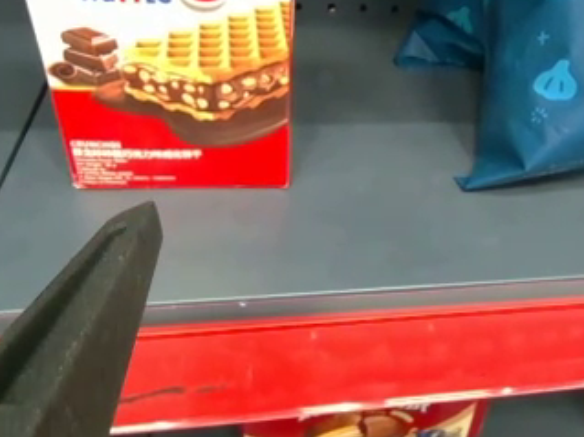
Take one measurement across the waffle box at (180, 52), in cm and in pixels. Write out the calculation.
True size ≈ 9.6 cm
Opposite edges: (41, 52), (292, 52)
Apparent size = 292 − 41 = 251 px
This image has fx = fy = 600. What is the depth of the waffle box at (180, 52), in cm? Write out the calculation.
Distance = focal length × true size / apparent size = 600 × 9.6 / 251 = 22.9 cm
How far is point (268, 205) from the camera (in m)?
0.264
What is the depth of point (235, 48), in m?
0.232
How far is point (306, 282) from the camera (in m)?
0.229
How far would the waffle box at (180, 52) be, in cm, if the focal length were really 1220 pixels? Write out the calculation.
Distance = focal length × true size / apparent size = 1220 × 9.6 / 251 = 46.7 cm
